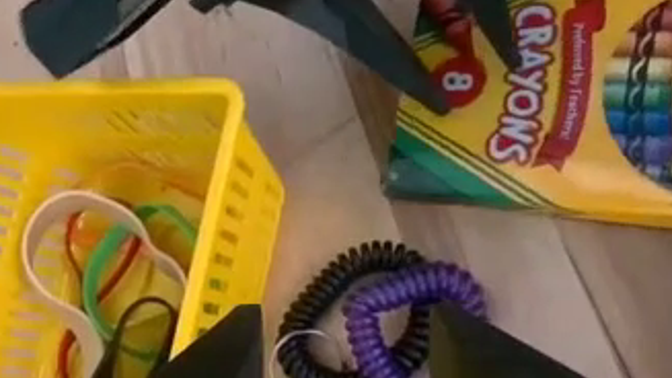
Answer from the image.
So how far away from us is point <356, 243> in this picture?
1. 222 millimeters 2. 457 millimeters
1
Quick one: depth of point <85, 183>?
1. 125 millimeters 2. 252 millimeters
2
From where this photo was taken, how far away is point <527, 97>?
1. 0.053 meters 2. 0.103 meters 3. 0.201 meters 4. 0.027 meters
3
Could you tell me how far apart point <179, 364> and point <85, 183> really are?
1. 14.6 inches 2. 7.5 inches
2
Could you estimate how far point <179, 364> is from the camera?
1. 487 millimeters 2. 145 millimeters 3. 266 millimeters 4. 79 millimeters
4
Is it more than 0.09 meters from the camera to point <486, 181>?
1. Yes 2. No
1
